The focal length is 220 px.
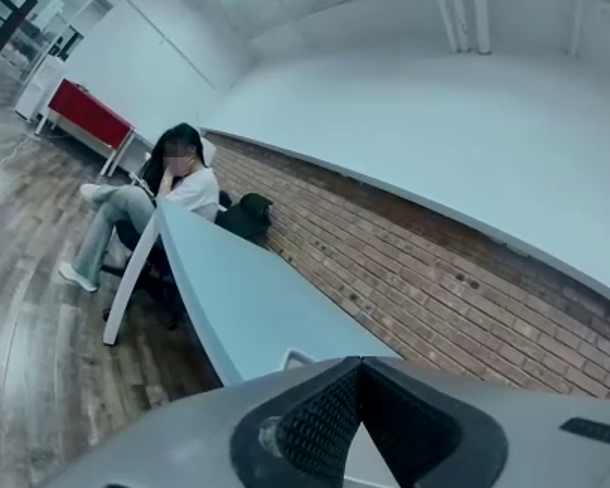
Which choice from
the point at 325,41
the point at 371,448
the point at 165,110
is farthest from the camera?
the point at 165,110

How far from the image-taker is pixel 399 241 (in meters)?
1.068

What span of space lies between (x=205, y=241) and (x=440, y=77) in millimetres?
1687

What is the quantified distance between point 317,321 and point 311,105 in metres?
1.804

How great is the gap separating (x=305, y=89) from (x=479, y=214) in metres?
2.027

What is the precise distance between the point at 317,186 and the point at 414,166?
2.322ft

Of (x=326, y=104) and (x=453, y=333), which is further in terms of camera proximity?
(x=326, y=104)

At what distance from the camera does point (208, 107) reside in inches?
134.85

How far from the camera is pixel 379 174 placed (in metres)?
1.131

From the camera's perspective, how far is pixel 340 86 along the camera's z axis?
5.604 ft

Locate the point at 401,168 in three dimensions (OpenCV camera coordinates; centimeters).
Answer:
(48.4, -39.8, 106.0)

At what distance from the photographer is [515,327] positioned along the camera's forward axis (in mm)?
626

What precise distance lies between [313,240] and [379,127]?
2.666ft

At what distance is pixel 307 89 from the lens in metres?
1.997

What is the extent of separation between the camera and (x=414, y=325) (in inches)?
34.75

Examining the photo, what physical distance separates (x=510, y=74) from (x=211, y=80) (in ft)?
13.100

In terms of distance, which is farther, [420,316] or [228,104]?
[228,104]

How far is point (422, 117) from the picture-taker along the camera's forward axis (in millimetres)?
1101

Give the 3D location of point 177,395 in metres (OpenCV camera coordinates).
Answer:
(-0.647, 0.710, 0.938)

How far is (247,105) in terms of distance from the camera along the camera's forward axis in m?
2.684

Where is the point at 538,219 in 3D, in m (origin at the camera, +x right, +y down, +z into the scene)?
(0.904, -0.108, 0.592)

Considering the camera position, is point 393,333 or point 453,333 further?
point 393,333

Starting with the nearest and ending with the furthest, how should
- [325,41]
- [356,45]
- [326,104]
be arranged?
[326,104] < [356,45] < [325,41]
